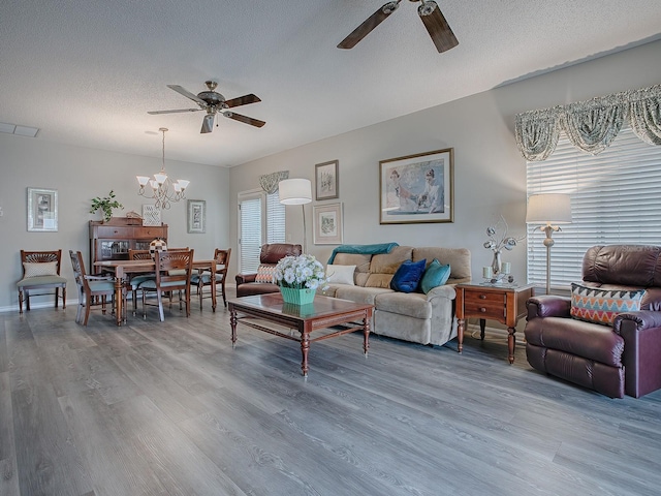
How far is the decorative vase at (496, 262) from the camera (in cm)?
349.4
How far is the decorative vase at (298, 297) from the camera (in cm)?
327.9
